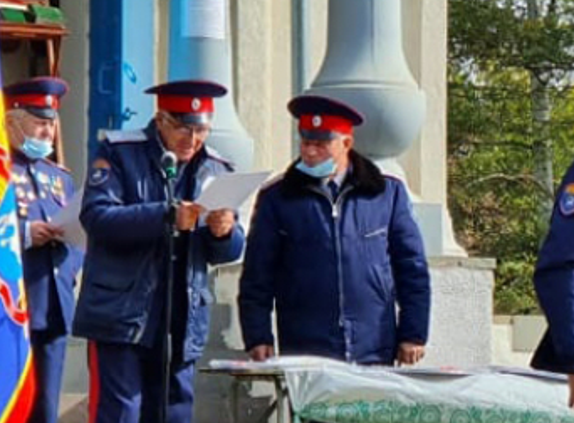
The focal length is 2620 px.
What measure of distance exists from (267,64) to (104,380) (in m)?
5.64

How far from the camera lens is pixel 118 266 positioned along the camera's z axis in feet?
37.3

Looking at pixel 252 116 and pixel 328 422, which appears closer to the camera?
pixel 328 422

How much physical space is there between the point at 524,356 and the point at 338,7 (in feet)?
11.6

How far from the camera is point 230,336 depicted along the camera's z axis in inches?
549

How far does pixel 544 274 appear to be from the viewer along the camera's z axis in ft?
28.3

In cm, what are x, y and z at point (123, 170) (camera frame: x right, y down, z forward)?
(-71, -18, 1149)

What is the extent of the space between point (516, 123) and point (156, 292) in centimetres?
2771

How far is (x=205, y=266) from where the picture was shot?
1138 centimetres

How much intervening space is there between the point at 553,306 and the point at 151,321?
3148 mm

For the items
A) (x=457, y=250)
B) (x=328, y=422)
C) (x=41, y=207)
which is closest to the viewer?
(x=328, y=422)

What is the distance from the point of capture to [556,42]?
1457 inches

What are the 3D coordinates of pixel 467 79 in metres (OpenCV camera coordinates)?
(2.66, -1.94, 38.64)

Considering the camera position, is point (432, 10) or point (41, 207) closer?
point (41, 207)

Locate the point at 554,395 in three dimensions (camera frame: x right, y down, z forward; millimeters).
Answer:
(1054, 723, 10280)

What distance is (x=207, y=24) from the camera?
52.4 ft

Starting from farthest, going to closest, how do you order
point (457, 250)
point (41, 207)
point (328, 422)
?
point (457, 250), point (41, 207), point (328, 422)

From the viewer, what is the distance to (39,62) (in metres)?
17.0

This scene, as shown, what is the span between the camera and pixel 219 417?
44.3 feet

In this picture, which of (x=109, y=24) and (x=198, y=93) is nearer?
(x=198, y=93)

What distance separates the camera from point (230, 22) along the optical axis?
55.2 ft

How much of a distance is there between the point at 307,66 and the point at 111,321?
213 inches

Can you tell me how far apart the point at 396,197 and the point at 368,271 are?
0.42 m
